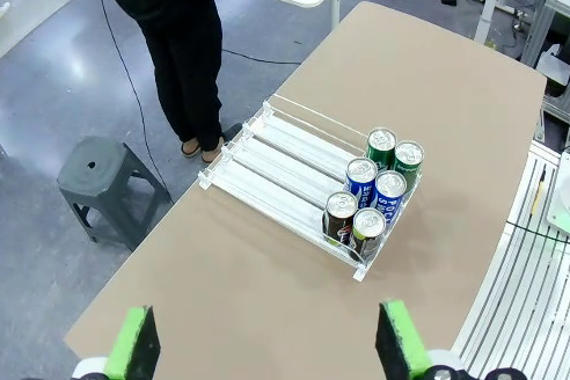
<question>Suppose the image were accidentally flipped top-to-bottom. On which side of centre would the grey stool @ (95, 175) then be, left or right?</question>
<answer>left</answer>
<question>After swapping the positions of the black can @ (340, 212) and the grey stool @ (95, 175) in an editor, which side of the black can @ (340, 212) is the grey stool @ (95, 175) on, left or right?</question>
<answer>right</answer>
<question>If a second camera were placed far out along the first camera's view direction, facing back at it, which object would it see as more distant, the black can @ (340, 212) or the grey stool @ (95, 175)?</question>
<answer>the black can</answer>
